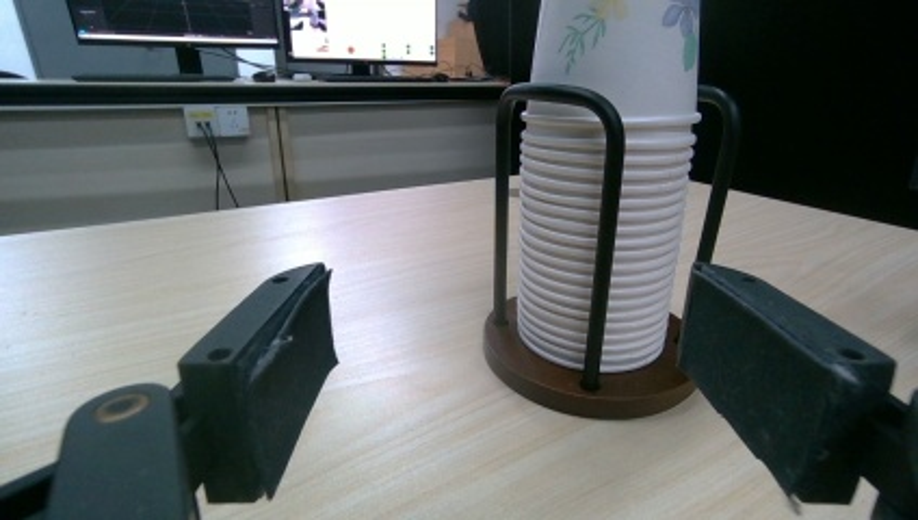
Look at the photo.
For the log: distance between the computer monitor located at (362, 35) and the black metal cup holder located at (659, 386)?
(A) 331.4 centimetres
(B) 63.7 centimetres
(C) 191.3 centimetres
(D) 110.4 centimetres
C

